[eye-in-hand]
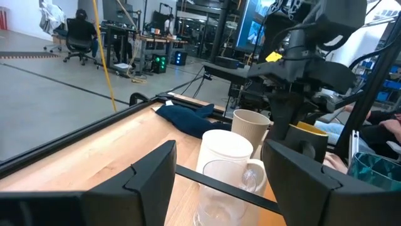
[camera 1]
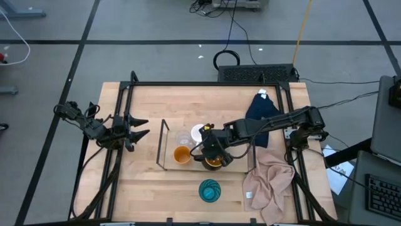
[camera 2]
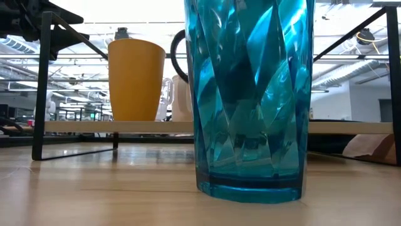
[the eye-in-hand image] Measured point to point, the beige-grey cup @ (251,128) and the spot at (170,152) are 332 mm apart.
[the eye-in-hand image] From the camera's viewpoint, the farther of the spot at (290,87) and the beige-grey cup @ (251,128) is the beige-grey cup @ (251,128).
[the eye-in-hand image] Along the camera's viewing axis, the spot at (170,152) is 89 mm out.
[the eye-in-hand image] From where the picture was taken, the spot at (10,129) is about 1942 mm away.
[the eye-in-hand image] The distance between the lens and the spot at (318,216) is 64 mm.
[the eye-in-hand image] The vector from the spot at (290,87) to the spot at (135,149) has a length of 390 mm.
